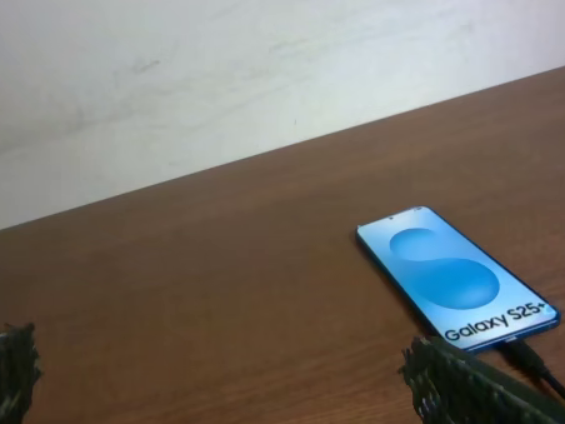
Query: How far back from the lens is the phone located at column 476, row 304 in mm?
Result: 281mm
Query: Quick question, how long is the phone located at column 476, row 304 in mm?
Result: 155mm
